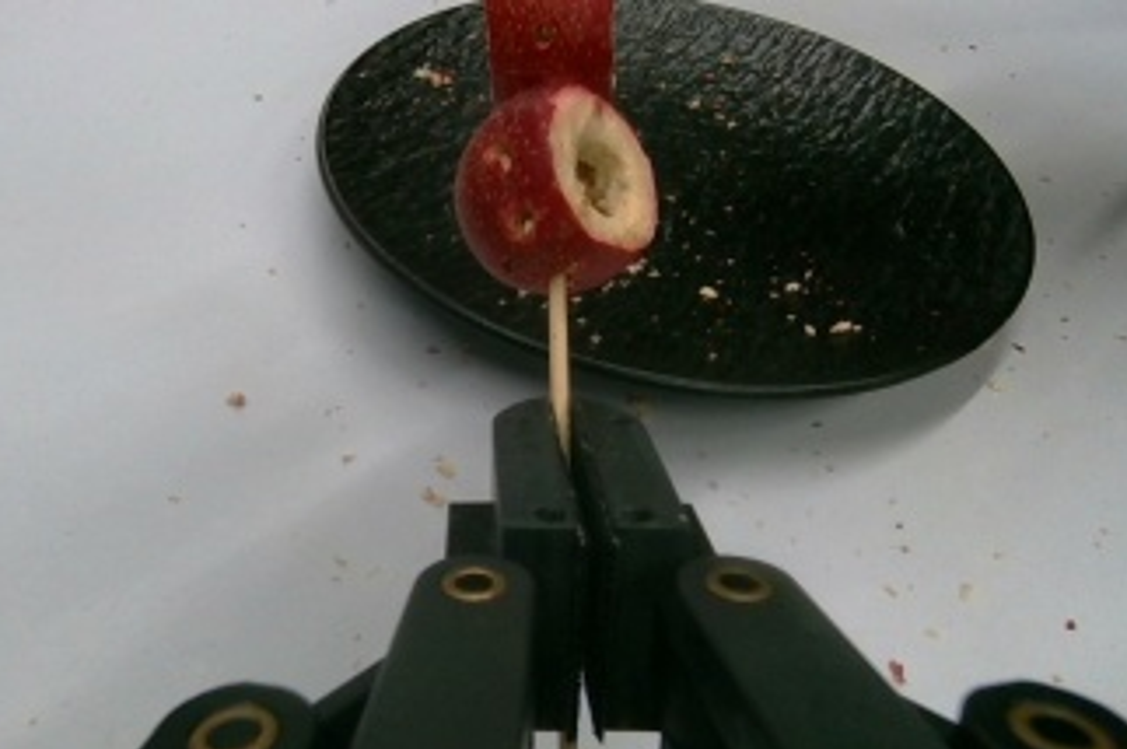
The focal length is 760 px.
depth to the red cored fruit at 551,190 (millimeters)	85
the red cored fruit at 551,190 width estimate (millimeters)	24
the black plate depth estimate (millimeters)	209
